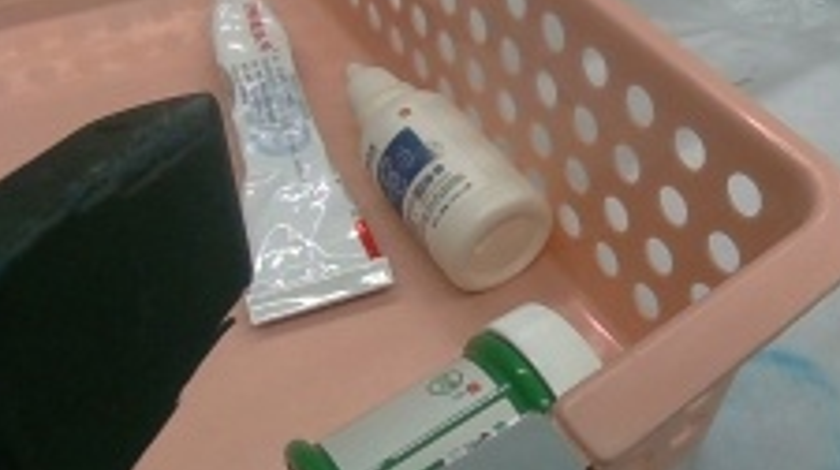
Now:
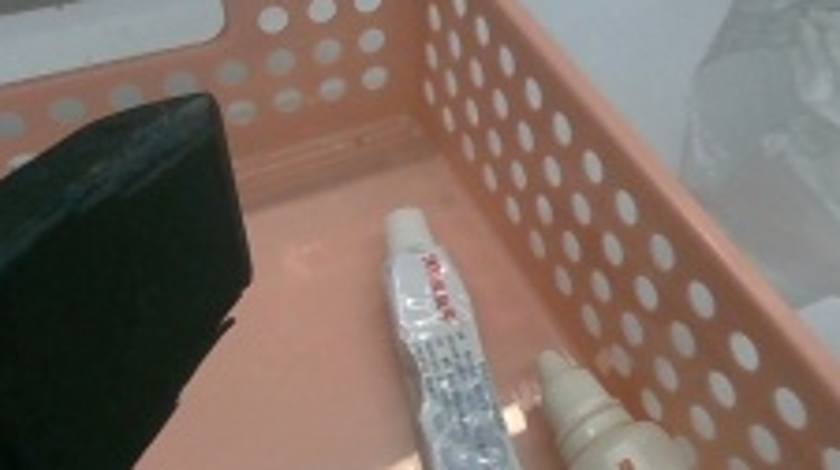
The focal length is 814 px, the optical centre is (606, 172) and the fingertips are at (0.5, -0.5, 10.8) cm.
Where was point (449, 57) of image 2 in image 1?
out of view
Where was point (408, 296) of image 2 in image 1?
[227, 29]
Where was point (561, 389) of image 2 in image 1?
[359, 82]
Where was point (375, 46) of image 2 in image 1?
out of view
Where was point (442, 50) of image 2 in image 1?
out of view
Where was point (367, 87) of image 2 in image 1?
out of view
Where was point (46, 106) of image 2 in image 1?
out of view
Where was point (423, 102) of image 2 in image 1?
out of view
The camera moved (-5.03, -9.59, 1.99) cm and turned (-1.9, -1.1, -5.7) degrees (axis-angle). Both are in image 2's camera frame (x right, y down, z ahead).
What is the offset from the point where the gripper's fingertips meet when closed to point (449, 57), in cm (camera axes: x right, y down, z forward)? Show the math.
Match in image 1: out of view, so can't triangulate
Depth ≈ 25.7 cm
Right of the camera = (x - centre x) · depth / focal length = (449 - 606) · 25.7 / 814 = -5.0 cm
Down from the camera = (y - centre y) · depth / focal length = (57 - 172) · 25.7 / 814 = -3.6 cm
Offset = (right, down, depth) - fingertips = (-5.0, -3.6, 25.7) - (0.5, -0.5, 10.8) = (-5.5, -3.1, 14.9) cm
Between the fingers? no
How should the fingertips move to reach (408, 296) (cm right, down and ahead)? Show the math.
Match in image 1: (227, 29)
Lens distortion: small
Corrected for the turn = (227, 29) rotated by (1.9, 1.1, 5.7) degrees = (261, -34)
Shift in y = -34 - 296 = -330 px
Pixels from centre = -34 - 172 = -206 px
Depth = (focal length · move down - pixels from centre · move ahead) / shift = (814 · (-9.59) - (-206) · 1.99) / (-330) = (-7806.26 - (-409.94)) / (-330) = -7396.32 / (-330) = 22.4 cm
Right of the camera = (x - centre x) · depth / focal length = (408 - 606) · 22.4 / 814 = -5.4 cm
Down from the camera = (y - centre y) · depth / focal length = (296 - 172) · 22.4 / 814 = 3.4 cm
Offset = (right, down, depth) - fingertips = (-5.4, 3.4, 22.4) - (0.5, -0.5, 10.8) = (-5.9, 3.9, 11.6) cm
Between the fingers? no
